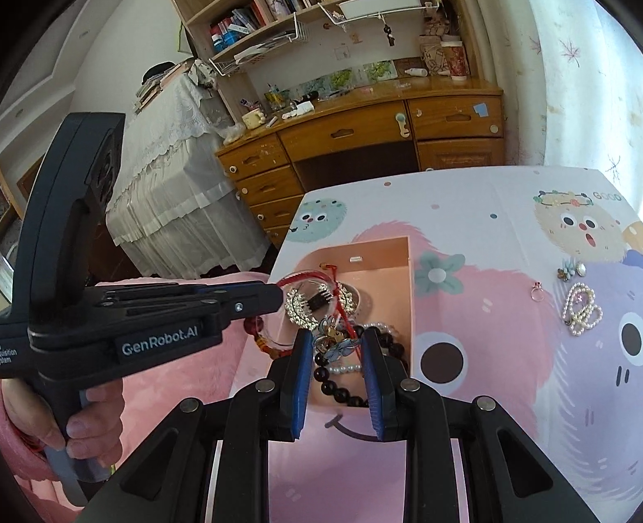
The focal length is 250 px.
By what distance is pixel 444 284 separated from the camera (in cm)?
25.9

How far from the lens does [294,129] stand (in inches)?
34.76

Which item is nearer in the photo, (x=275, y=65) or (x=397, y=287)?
(x=397, y=287)

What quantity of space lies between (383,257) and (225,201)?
3.801 ft

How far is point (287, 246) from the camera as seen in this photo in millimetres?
415

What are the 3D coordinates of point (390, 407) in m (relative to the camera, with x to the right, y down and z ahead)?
(0.021, 0.046, 0.068)

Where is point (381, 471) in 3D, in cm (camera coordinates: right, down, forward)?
(4.8, 17.8, 15.5)

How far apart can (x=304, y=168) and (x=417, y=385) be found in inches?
42.24

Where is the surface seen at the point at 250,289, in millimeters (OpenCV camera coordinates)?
(-42, 16, 146)

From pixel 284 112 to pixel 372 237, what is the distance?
3.093 ft

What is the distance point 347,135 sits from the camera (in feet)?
2.782

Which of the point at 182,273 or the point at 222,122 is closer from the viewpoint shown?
the point at 222,122

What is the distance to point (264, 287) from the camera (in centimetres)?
15.7

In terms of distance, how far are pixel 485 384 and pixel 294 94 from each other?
1.543 metres

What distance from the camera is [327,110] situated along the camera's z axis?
78.9 centimetres

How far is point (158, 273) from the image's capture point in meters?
1.791

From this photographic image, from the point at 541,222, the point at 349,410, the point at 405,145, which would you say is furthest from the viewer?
the point at 405,145

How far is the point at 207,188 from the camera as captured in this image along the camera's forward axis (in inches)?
45.16

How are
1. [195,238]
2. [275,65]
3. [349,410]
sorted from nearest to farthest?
[349,410] → [275,65] → [195,238]

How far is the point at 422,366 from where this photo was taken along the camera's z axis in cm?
21.0

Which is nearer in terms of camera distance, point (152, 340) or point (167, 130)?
point (152, 340)

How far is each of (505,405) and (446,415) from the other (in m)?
0.166

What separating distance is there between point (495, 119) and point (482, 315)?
2.596 ft
